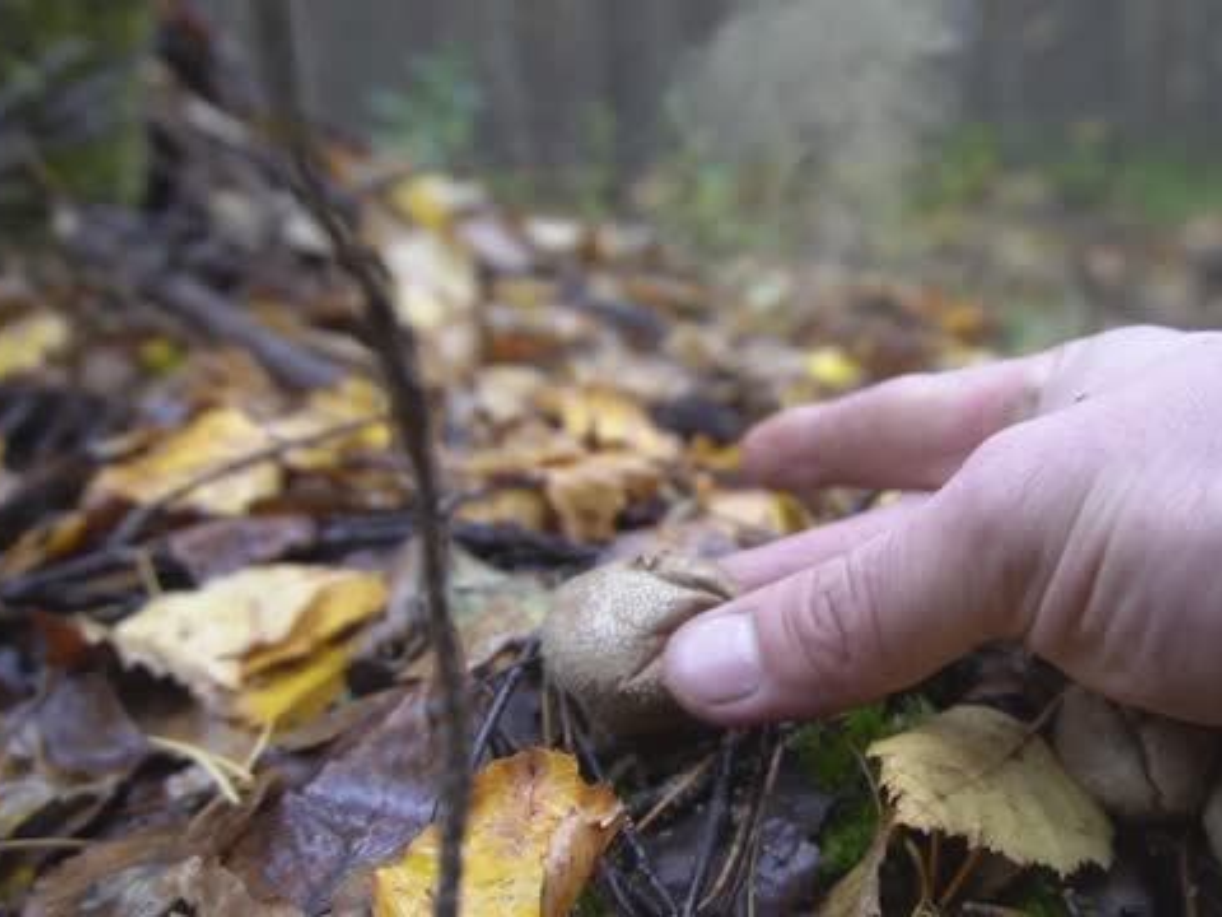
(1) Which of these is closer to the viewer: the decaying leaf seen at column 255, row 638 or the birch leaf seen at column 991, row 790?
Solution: The birch leaf.
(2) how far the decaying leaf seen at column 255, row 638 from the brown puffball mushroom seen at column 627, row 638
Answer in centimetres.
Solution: 9.2 centimetres.
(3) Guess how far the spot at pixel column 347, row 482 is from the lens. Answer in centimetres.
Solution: 39.0 centimetres.
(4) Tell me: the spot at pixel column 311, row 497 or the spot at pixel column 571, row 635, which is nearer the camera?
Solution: The spot at pixel column 571, row 635.
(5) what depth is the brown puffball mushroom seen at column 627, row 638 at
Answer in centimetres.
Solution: 26.3 centimetres.
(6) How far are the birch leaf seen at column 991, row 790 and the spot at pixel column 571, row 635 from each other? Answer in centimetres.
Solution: 7.5 centimetres.
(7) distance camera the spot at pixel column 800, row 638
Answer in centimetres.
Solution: 25.1 centimetres.
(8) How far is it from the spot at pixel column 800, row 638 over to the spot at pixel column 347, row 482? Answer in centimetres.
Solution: 18.0 centimetres.
